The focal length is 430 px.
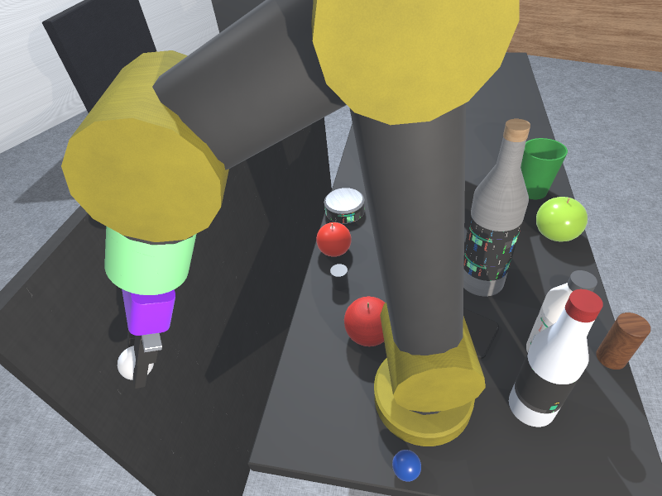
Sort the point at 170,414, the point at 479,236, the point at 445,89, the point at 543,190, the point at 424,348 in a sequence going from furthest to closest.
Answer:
the point at 543,190
the point at 170,414
the point at 479,236
the point at 424,348
the point at 445,89

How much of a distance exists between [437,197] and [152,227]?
0.212 metres

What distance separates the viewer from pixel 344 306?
2.448ft

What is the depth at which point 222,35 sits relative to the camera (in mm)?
273

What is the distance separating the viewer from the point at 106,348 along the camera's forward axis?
23.22 inches

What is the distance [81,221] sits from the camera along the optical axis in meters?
0.530

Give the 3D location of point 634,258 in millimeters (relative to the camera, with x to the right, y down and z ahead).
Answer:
(1131, 39, 1607)

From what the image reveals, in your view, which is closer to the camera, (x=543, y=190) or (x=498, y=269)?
(x=498, y=269)

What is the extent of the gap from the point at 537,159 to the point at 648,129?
189.5 cm

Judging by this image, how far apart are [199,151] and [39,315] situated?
342 mm

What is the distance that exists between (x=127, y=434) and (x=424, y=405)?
449mm

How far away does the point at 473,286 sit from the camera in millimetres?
729

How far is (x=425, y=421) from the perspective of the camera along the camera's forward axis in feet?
1.829

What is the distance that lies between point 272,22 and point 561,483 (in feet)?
1.936

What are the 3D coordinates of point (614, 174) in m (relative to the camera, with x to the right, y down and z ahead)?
(1.294, -0.334, 1.968)

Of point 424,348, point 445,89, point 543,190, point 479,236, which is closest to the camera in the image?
point 445,89

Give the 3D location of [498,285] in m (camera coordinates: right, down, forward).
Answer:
(0.280, 0.063, 0.721)

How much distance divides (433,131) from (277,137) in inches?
4.09

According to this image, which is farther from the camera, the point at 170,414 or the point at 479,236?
the point at 170,414

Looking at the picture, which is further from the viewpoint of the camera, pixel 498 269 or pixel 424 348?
pixel 498 269

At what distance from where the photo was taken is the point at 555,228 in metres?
0.770

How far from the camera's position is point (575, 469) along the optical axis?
0.533 metres

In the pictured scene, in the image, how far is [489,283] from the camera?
71.2cm
